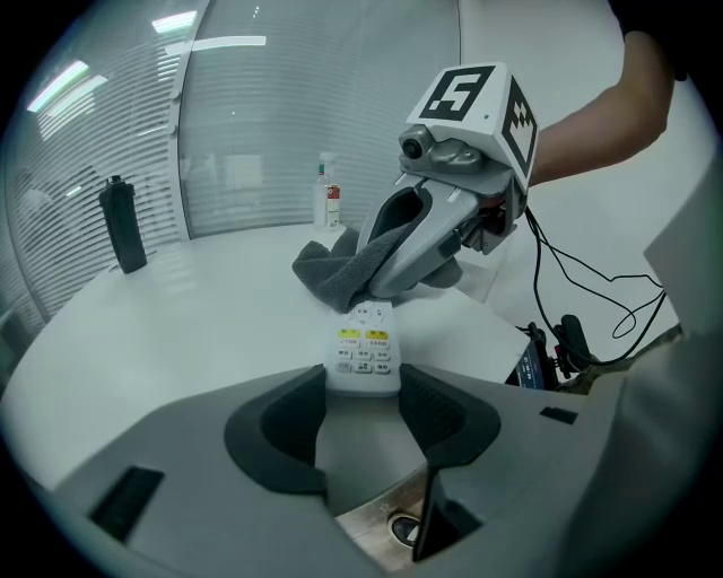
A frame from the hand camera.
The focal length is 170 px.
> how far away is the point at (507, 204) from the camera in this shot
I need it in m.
About 0.091 metres.
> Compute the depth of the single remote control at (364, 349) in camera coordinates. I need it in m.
Approximately 0.105 metres.
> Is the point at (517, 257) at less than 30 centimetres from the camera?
Nope.
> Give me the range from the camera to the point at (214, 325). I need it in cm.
12.9 centimetres from the camera.
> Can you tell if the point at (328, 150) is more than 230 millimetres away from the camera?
Yep.
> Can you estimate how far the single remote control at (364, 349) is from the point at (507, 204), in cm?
It's about 14.2 centimetres.
